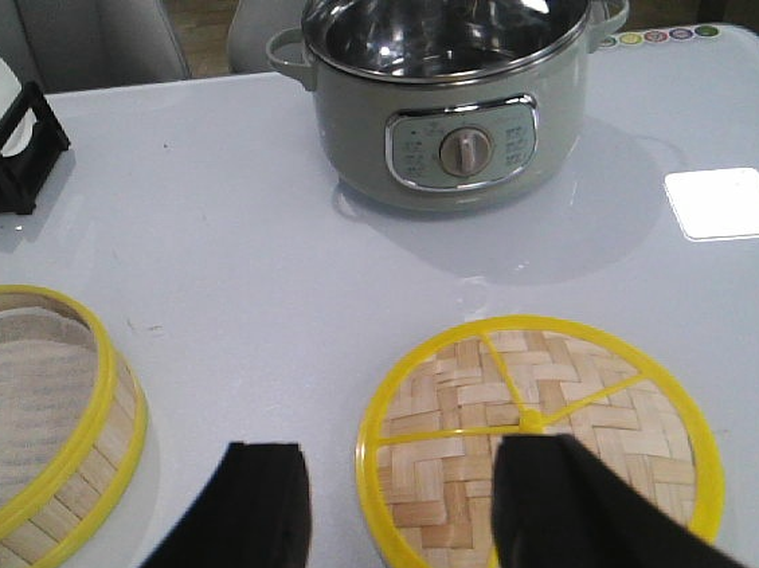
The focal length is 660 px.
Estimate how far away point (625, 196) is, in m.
0.584
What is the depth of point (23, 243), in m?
0.626
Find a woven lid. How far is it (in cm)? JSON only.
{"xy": [492, 379], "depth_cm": 43.4}
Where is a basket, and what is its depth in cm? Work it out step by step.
Position in the image: (54, 412)
Opposite edges: (53, 292), (53, 567)
Size in the image = 567 − 292 = 275 px
Physical size ≈ 18.9 cm
Depth = focal length × physical size ÷ size in the image = 660 × 18.9 ÷ 275 = 45.4 cm
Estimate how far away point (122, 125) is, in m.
0.744
